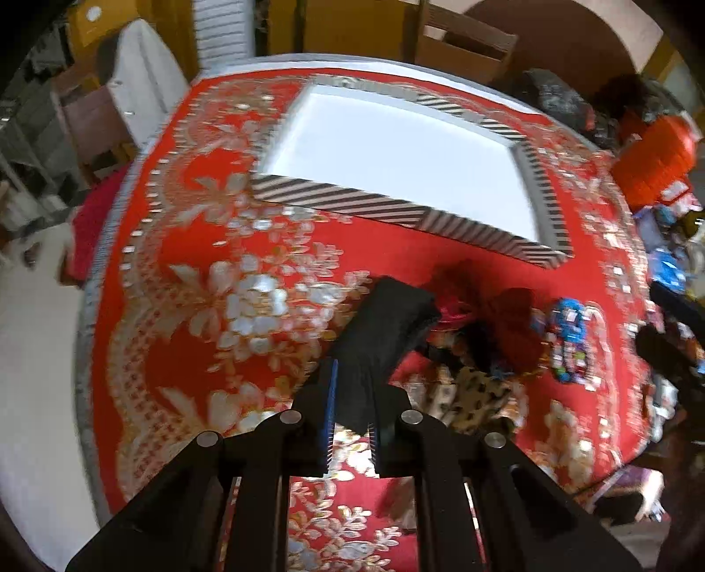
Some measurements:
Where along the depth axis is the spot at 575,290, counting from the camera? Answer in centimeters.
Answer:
Approximately 25.6 cm.
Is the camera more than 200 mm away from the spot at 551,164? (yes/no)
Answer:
Yes.
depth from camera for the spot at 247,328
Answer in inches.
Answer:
Approximately 7.4 in.
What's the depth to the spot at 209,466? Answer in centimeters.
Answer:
Approximately 5.4 cm.
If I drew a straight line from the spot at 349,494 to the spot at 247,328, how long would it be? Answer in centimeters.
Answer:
Approximately 14.4 cm.
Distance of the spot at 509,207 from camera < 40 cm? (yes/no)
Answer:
Yes.
